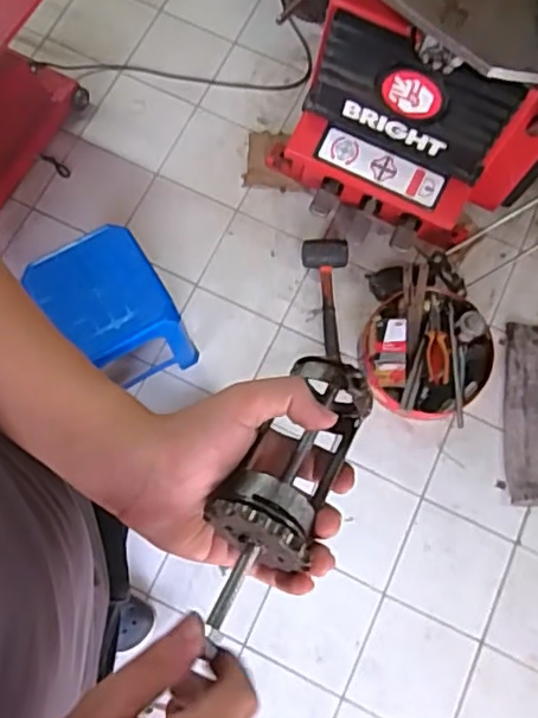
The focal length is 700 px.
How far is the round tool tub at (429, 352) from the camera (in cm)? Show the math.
Edge pixels: (360, 353), (494, 353)
True size ≈ 26.6 cm
Apparent size = 494 - 360 = 134 px
Distance from the camera = focal length * true size / apparent size = 700 * 26.6 / 134 = 139.0 cm
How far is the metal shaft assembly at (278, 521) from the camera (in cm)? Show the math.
Edge pixels: (328, 359), (210, 648)
True size ≈ 15.9 cm
Apparent size = sqrt((328 - 210)^2 + (648 - 359)^2) = 312 px
Distance from the camera = focal length * true size / apparent size = 700 * 15.9 / 312 = 35.7 cm
